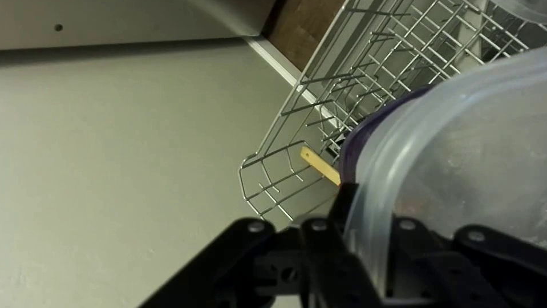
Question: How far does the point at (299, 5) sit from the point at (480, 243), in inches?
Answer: Around 52.2 inches

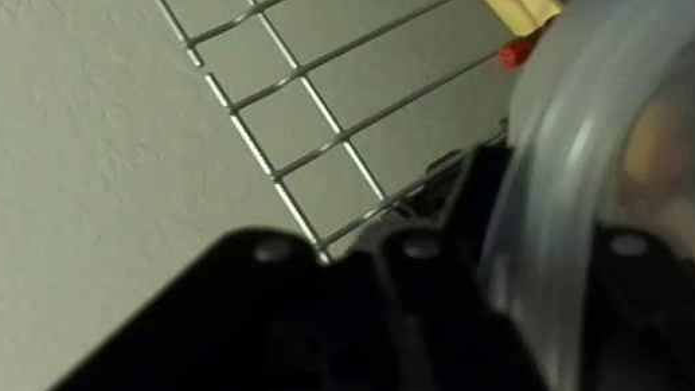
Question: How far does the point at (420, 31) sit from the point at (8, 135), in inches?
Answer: Around 9.7 inches

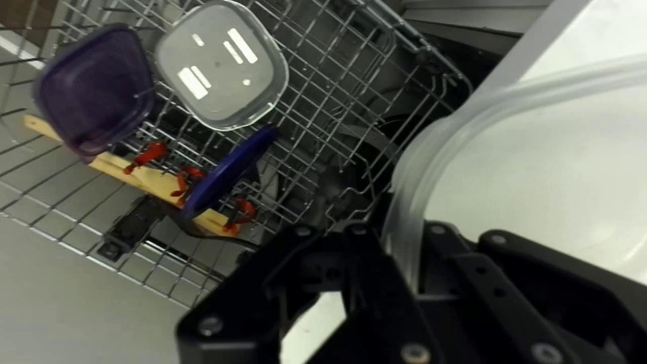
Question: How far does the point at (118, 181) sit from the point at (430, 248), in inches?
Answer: Around 26.4 inches

